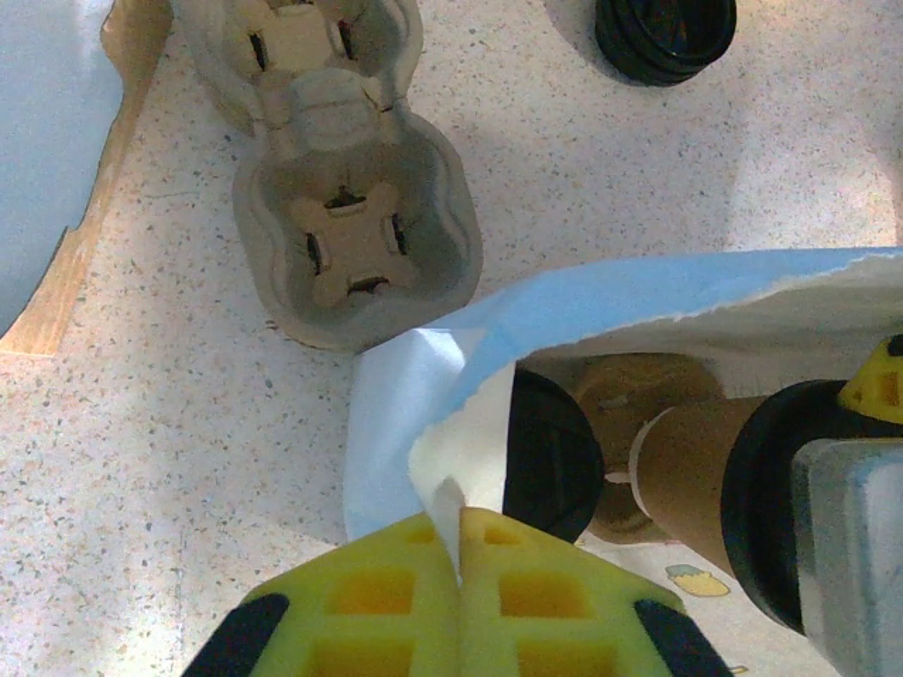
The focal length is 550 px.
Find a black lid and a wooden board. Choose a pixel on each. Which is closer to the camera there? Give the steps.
Black lid: pixel (659, 43), depth ≈ 34.4 cm
Wooden board: pixel (136, 27), depth ≈ 26.6 cm
Compare the depths: 26.6 < 34.4
Closer: wooden board
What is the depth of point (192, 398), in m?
0.30
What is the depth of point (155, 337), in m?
0.29
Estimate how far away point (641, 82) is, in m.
0.38
